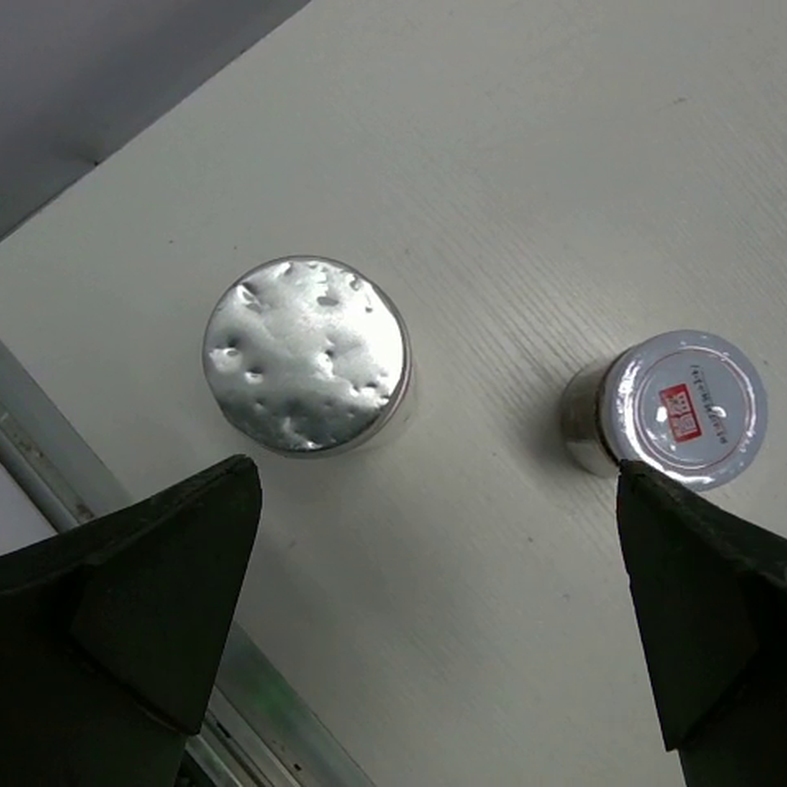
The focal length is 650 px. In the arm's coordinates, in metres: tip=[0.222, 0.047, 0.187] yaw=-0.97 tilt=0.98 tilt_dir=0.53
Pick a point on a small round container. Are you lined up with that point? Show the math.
Small round container: at (309, 353)
Going straight down, the gripper lands at: (414, 466)
Error right in the picture ≈ -0.033 m
Error up in the picture ≈ 0.033 m
Picture right, in the arm's axes = (cos(yaw), sin(yaw)) = (cos(-0.97), sin(-0.97)) = (0.565, -0.825)
Picture up, in the arm's axes = (-sin(yaw), cos(yaw)) = (0.825, 0.565)
Move = error right × picture right + error up × picture up = -0.033 × (0.565, -0.825) + 0.033 × (0.825, 0.565) = (0.009, 0.046) m
New position = tip + move = (0.222, 0.047) + (0.009, 0.046) = (0.231, 0.093) m
Distance to move = √(0.009² + 0.046²) = 0.047 m
Lined up (within 0.02 m)? 0.047 ≥ 0.02, so no
